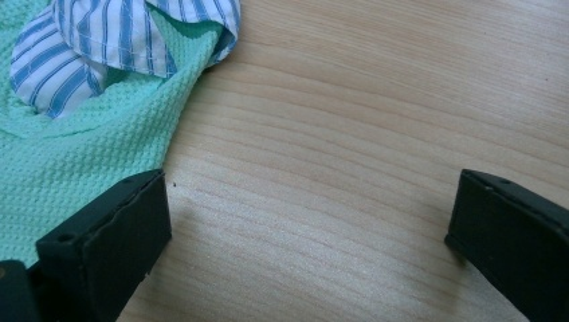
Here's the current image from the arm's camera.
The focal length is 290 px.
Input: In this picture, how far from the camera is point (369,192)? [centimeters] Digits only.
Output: 10.1
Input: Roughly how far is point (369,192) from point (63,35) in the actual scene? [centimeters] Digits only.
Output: 12.9
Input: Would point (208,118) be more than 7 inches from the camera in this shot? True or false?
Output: False
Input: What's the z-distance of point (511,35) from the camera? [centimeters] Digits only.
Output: 13.7
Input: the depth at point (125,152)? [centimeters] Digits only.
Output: 9.2
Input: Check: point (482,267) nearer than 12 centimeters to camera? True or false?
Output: True
